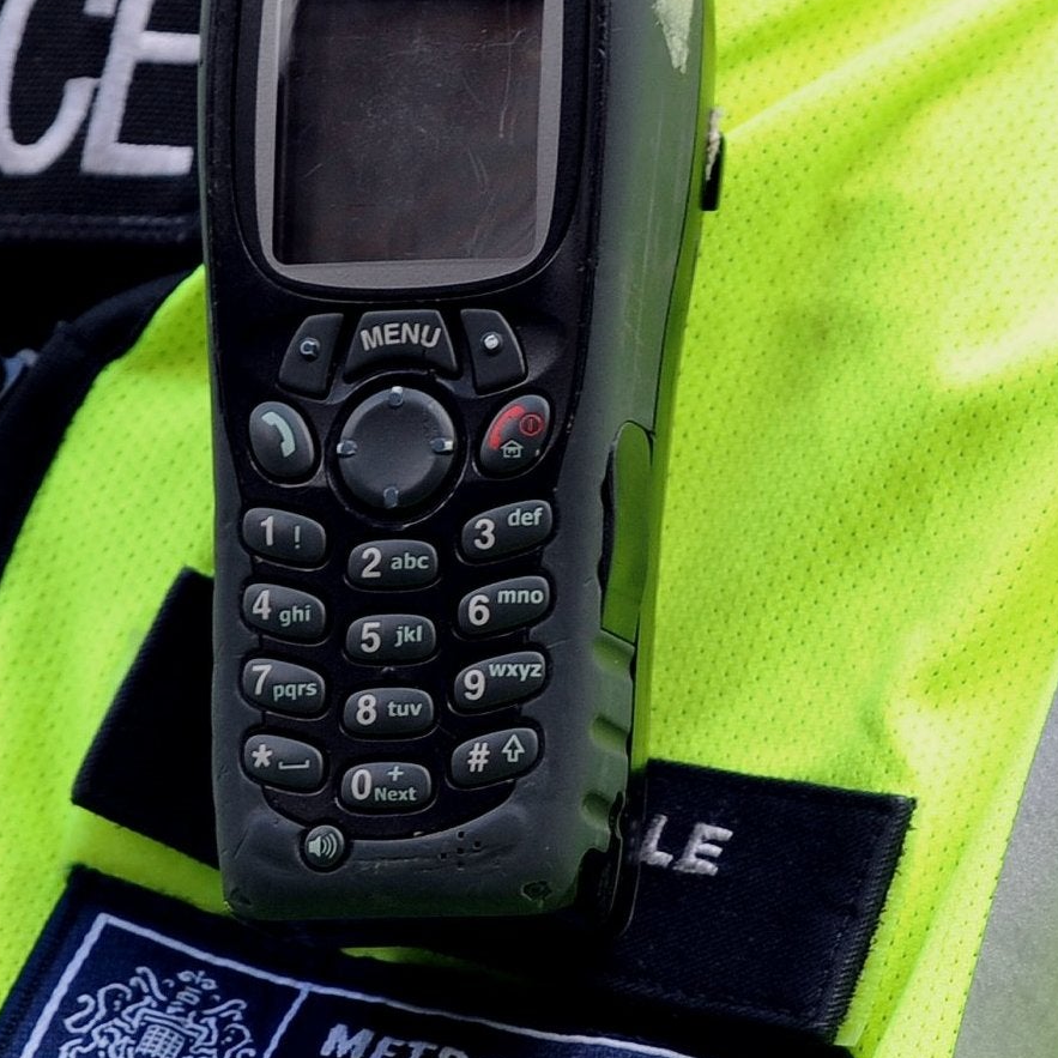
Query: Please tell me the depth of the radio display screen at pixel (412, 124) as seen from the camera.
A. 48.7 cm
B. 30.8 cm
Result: A. 48.7 cm
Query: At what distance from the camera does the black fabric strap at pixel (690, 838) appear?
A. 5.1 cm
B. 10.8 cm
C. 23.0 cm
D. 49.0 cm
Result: D. 49.0 cm
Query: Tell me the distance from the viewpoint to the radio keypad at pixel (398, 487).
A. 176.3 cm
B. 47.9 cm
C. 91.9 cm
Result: B. 47.9 cm
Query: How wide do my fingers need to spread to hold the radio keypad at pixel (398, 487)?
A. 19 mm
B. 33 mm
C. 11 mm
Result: B. 33 mm
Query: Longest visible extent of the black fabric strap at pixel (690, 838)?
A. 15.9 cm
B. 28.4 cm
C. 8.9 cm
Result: C. 8.9 cm
